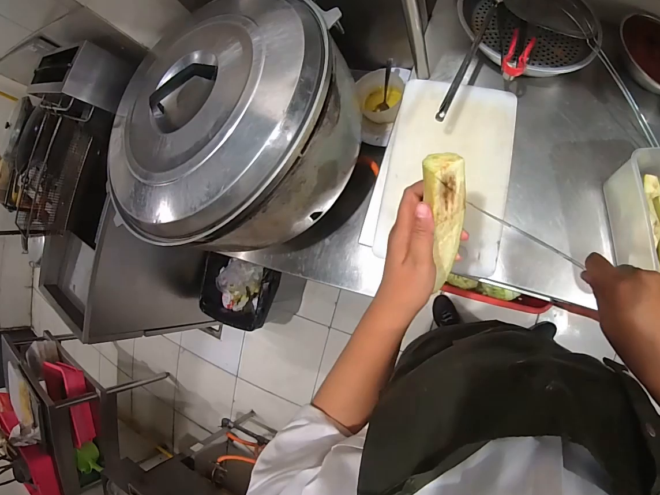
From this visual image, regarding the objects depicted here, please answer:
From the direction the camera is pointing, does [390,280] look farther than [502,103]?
No

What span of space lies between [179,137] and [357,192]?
17.78 inches

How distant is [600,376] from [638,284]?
79 millimetres

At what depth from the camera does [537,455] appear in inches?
6.54

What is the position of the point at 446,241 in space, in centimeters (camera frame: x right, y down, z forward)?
(11.1, -0.6, 32.7)

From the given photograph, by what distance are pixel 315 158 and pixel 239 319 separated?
2.602ft

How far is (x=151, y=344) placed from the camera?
183.2cm

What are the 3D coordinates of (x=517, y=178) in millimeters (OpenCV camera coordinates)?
(295, -116, 507)

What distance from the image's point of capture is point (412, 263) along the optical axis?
29.7 centimetres

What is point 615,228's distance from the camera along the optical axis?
0.426 metres

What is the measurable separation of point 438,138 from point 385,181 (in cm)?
11.6

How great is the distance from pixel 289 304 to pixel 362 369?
1.199 m

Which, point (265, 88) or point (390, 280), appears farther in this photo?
point (265, 88)

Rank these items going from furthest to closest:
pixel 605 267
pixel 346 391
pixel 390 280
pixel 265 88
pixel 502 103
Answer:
pixel 502 103
pixel 265 88
pixel 346 391
pixel 390 280
pixel 605 267

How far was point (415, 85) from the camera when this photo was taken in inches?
22.84

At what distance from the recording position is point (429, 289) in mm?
304

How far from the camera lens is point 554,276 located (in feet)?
1.540

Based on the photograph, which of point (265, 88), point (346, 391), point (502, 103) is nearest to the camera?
point (346, 391)

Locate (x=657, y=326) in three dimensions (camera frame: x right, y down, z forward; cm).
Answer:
(23.5, 5.7, 17.2)

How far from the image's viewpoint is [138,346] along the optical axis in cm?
188.7

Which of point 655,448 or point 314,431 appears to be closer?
point 655,448

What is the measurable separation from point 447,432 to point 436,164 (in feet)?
0.694

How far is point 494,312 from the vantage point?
1.212 meters
